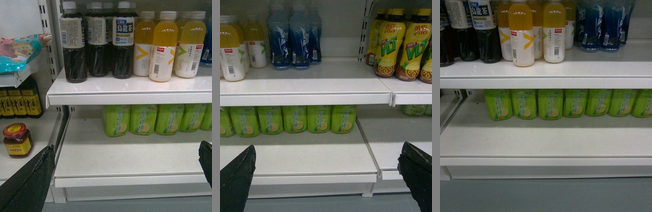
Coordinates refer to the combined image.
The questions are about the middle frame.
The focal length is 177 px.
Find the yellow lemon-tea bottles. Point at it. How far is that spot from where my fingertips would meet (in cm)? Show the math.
Where the fingertips would meet: at (326, 149), depth ≈ 10.1 cm
Yellow lemon-tea bottles: at (409, 49), depth ≈ 53.0 cm
Forward = object depth - fingertip depth = 53.0 - 10.1 = 42.9 cm
Right of the fingertips ≈ 29.1 cm
Down from the fingertips ≈ -20.8 cm
Straight-line distance = √(forward² + right² + down²) = √(42.9² + 29.1² + (-20.8)²) = 55.9 cm
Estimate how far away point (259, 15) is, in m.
0.682
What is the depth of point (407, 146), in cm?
9.2
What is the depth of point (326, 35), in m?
0.744
